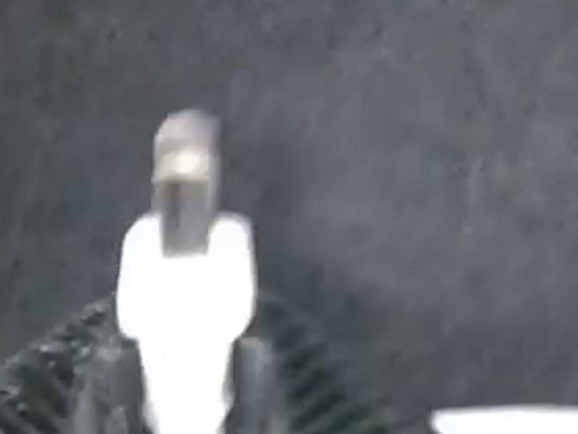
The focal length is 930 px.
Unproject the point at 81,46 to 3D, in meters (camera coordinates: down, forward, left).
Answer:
(-0.021, 0.113, 0.025)

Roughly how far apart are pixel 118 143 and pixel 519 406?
0.067 metres

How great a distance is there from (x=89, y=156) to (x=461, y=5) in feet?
0.162

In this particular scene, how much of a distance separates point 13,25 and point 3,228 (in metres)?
0.027

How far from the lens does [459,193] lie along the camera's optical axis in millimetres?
123

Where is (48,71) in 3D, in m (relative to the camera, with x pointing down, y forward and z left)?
(-0.018, 0.113, 0.030)

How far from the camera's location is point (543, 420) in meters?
0.135

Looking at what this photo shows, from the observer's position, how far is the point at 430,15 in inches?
4.51

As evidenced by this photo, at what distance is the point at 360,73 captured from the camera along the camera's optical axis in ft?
0.382

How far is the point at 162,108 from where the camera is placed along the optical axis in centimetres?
11.6

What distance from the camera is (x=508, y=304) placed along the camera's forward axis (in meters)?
0.129

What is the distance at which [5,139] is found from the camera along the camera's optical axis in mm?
116

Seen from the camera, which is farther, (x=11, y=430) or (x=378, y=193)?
(x=378, y=193)

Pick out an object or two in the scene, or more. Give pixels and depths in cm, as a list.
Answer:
- white two-prong plug (180, 282): 11.5 cm

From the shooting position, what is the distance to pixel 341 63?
4.56 inches

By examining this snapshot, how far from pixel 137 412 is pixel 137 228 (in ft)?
0.079

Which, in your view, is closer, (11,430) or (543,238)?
(11,430)
